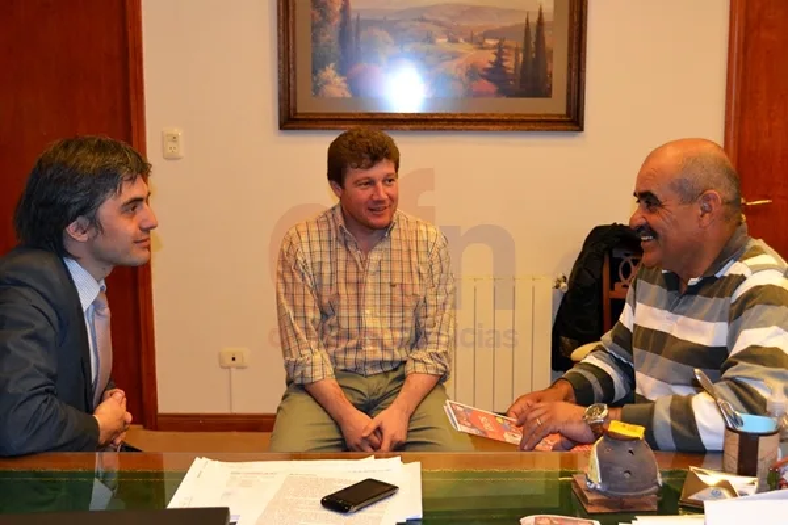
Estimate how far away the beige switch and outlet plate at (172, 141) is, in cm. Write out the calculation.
Edge pixels: (172, 127), (172, 159)
Actual size across the line of sight: about 13.2 cm
Size in pixels = 159 - 127 = 32 px
Focal length: about 860 px
Distance from the camera = focal length * actual size / size in pixels = 860 * 13.2 / 32 = 354.8 cm
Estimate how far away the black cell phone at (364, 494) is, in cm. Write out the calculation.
Edge pixels: (327, 509), (389, 483)
Actual size across the line of sight: about 10.4 cm
Size in pixels = sqrt((389 - 327)^2 + (509 - 483)^2) = 67 px
Distance from the camera = focal length * actual size / size in pixels = 860 * 10.4 / 67 = 133.5 cm
